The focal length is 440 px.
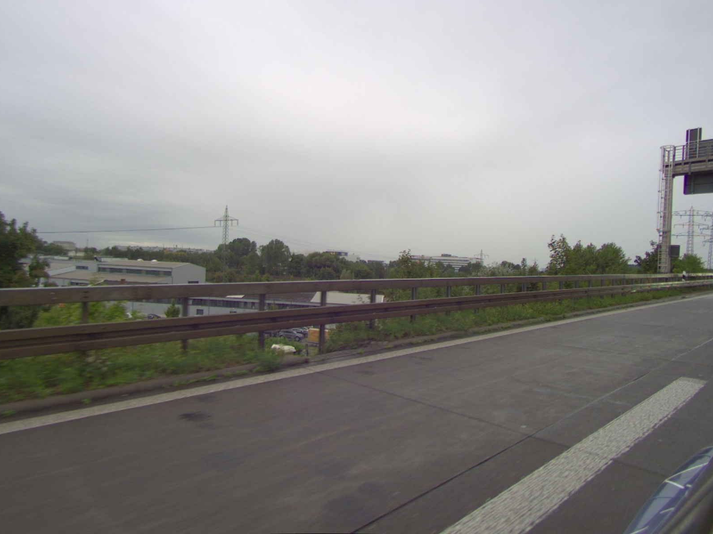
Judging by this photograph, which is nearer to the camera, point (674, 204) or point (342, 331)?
point (342, 331)

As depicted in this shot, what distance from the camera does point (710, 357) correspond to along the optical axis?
24.8 feet

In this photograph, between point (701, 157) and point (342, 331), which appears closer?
point (342, 331)

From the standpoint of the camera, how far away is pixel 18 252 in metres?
32.3

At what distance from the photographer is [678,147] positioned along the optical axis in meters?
31.4

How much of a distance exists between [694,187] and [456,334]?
31420mm

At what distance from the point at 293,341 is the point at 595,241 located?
56744 millimetres

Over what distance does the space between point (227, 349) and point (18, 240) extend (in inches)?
1076

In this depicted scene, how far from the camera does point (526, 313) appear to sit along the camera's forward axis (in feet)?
40.2

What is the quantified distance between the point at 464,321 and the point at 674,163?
30.9m

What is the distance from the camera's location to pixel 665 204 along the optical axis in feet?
104

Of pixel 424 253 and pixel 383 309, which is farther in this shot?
pixel 424 253

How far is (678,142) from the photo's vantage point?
31.2 m

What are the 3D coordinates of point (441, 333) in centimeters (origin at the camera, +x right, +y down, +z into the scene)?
(172, 131, 925)

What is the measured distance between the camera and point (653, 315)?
1378 centimetres

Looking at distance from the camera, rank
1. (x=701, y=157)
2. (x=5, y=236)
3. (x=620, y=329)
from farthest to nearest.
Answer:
(x=5, y=236), (x=701, y=157), (x=620, y=329)

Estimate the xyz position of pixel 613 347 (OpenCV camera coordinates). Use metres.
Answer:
(4.58, 1.38, 8.31)

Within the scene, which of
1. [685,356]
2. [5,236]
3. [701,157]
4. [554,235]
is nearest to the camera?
[685,356]

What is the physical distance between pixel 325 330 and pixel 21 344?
4.73 metres

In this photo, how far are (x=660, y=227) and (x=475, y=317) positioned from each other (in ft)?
90.9

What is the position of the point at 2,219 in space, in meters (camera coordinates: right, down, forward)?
(-27.76, -3.62, 32.64)

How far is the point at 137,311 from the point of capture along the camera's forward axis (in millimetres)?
11241

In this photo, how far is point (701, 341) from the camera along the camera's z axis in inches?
362
